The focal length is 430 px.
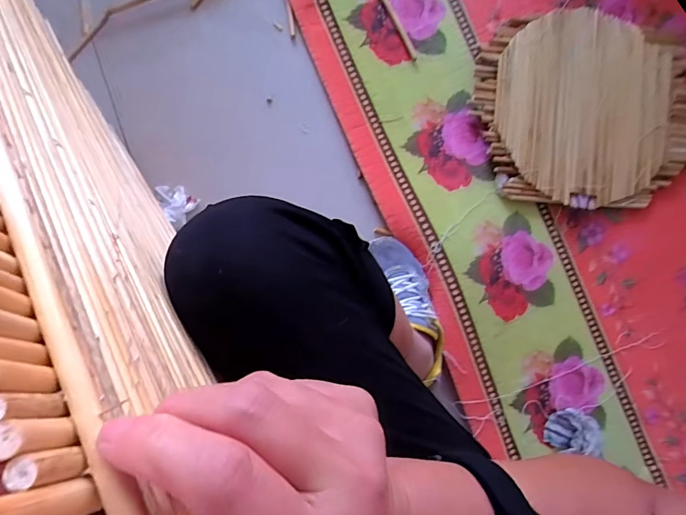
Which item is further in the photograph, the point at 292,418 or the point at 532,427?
the point at 532,427

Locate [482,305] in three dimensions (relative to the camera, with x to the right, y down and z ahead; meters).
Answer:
(0.217, 0.075, 0.654)

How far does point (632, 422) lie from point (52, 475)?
2.670 feet

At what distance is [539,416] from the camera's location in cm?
66.9

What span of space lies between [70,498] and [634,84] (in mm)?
903

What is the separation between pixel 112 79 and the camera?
676 mm

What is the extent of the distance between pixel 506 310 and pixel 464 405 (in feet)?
0.529

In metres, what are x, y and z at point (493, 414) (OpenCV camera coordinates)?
(0.236, 0.245, 0.658)

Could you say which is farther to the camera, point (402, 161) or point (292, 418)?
point (402, 161)

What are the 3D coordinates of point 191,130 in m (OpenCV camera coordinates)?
(-0.245, -0.205, 0.700)

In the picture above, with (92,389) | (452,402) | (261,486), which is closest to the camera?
(261,486)

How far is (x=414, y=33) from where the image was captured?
0.723 meters

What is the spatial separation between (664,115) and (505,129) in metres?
0.277

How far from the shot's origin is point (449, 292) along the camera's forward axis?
0.656 metres

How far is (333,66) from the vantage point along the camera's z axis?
70.0 cm

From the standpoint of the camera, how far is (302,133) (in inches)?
27.19

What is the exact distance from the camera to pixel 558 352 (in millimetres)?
684

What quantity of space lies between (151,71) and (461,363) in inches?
26.28

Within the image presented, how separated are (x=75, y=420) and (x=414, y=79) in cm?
70.1

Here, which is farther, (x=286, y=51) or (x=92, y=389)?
(x=286, y=51)

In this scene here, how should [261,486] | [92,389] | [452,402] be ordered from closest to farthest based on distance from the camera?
[261,486] → [92,389] → [452,402]

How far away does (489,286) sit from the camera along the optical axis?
2.155 feet

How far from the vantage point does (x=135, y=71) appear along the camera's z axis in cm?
68.2
